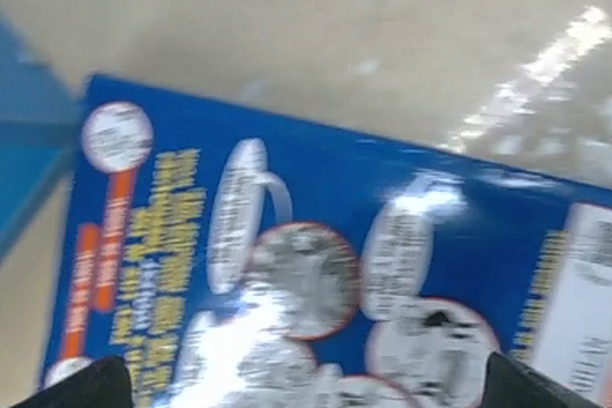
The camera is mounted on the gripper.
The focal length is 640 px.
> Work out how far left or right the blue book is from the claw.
Right by 0.5 in.
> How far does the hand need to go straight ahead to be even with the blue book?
1.5 in.
